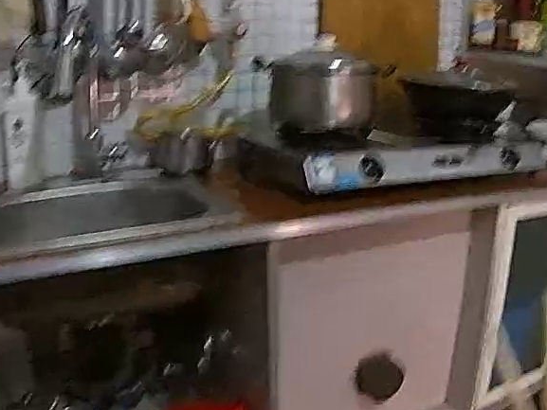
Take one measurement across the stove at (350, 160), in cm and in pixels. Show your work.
True span ≈ 70.8 cm
Endpoints: (237, 153), (524, 173)
Apparent span = √((524 - 237)² + (173 - 153)²) = 288 px
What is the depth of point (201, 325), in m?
1.363
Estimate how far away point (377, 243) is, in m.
1.220
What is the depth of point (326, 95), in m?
1.208
